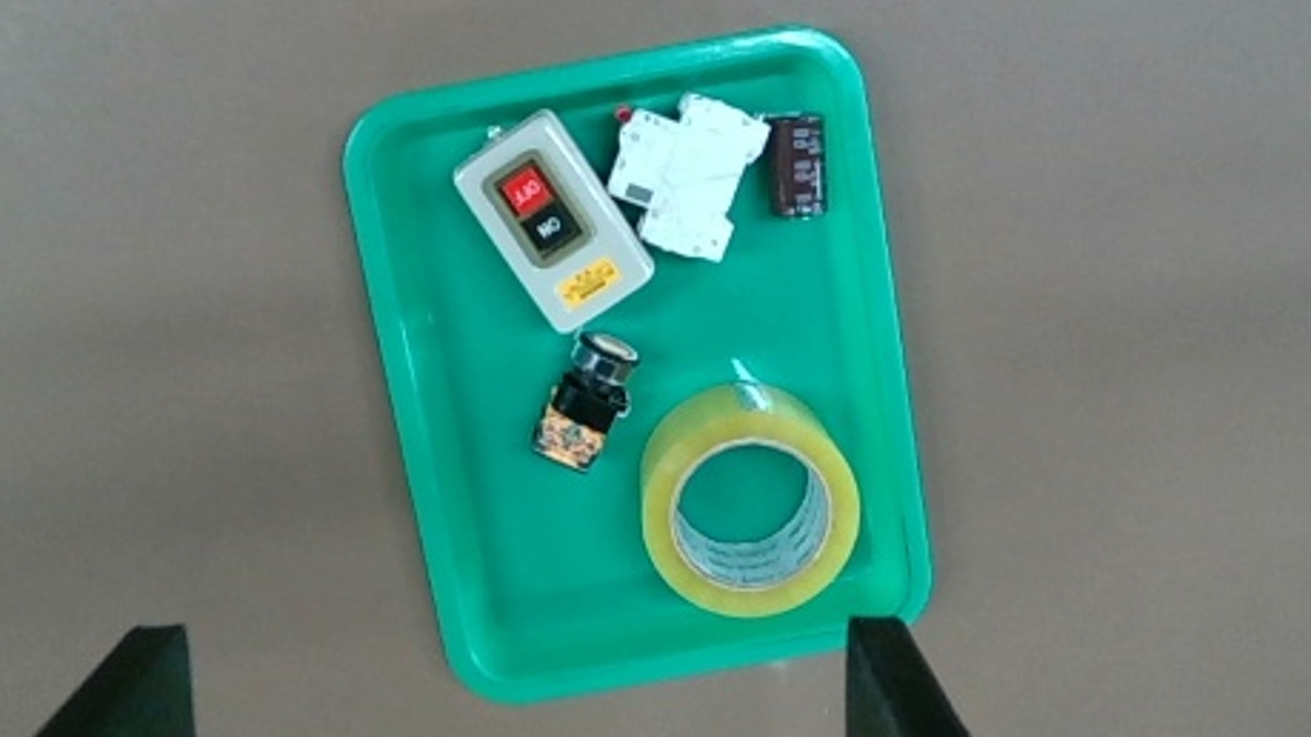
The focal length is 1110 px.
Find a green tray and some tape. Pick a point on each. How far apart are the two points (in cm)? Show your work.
Green tray: at (549, 598), depth ≈ 61.8 cm
Tape: at (761, 575), depth ≈ 57.7 cm
Difference in the image plane ≈ 11.5 cm
Depth difference = 61.8 - 57.7 = 4.1 cm
Total distance = sqrt(difference in the image plane^2 + depth difference^2) = sqrt(11.5^2 + 4.1^2) = 12.2 cm
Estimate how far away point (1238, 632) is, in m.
0.630
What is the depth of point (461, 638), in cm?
59.3
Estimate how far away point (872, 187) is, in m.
0.567
